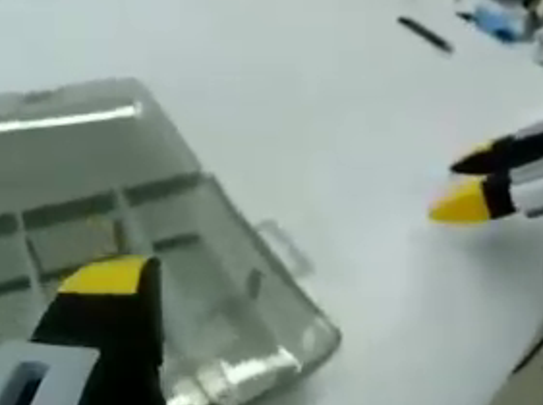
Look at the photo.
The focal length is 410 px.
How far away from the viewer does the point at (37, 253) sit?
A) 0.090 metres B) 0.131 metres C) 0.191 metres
C
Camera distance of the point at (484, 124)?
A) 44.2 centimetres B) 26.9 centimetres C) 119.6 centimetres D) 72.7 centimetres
A
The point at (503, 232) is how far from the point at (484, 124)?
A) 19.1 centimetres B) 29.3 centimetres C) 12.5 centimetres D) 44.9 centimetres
A
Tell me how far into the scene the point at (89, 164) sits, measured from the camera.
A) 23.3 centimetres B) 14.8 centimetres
A
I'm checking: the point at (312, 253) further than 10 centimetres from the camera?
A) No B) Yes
B
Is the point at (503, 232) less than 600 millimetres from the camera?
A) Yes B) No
A
